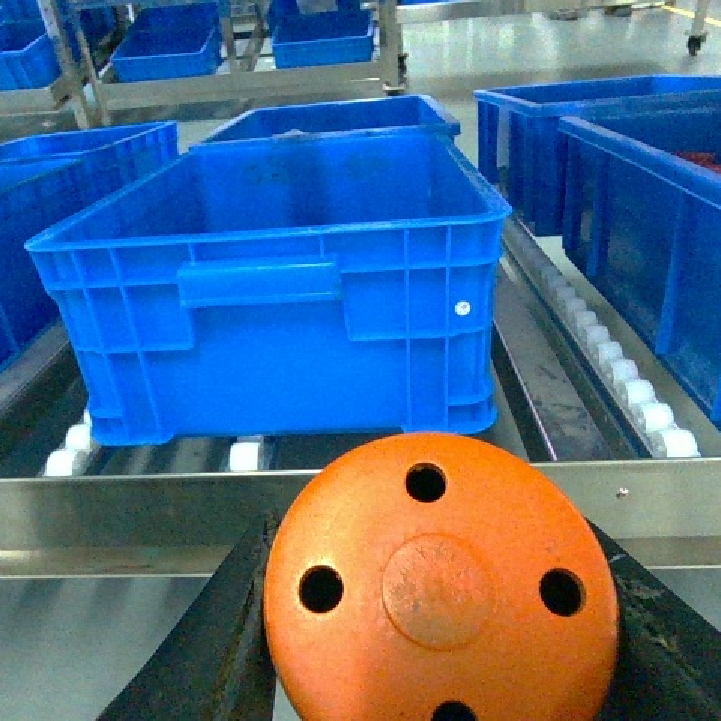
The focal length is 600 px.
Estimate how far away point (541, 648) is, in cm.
6.7
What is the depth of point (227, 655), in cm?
6.6
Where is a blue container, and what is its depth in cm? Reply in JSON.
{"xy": [521, 113], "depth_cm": 81.4}
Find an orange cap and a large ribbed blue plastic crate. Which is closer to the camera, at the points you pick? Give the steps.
Orange cap: pixel (442, 586), depth ≈ 6.8 cm
Large ribbed blue plastic crate: pixel (268, 286), depth ≈ 38.4 cm
Depths: 6.8 < 38.4
Closer to the camera: orange cap
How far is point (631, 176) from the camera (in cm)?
56.0
